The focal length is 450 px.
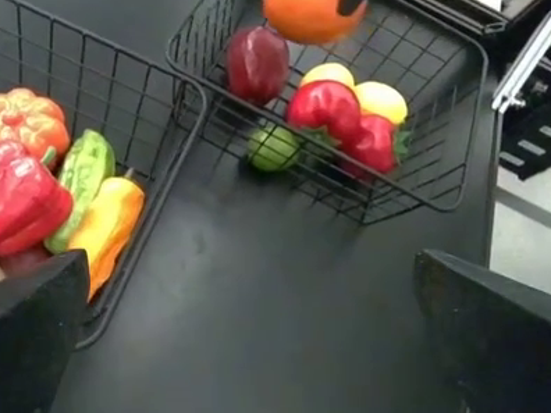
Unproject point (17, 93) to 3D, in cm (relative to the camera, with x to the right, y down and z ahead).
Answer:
(-22.3, -9.8, 36.1)

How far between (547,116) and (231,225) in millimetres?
620

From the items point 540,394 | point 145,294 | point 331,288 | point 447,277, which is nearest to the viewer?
point 540,394

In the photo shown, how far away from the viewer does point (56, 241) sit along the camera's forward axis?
0.337 meters

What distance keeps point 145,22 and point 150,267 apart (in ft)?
0.976

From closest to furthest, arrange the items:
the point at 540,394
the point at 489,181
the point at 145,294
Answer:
the point at 540,394 < the point at 145,294 < the point at 489,181

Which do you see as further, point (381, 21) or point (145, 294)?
point (381, 21)

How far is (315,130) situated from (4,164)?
0.909 feet

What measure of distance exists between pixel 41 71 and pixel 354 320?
1.344 ft

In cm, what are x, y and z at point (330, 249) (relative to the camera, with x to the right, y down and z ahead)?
(5.5, 4.5, 48.5)

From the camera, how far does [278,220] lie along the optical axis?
47.5 centimetres

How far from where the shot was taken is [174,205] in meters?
0.438

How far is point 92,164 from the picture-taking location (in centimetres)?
36.9

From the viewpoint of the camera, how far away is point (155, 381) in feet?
1.223

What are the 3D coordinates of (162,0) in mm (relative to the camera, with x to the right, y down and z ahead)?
(-141, -255, 536)

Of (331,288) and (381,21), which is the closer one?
(331,288)

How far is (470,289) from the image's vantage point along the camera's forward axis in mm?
93

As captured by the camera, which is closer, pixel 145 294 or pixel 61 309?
pixel 61 309

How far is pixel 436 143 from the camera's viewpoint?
0.593 metres

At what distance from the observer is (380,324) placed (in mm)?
473

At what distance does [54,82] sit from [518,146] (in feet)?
2.584

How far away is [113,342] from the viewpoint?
371 mm

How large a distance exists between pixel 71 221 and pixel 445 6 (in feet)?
2.128
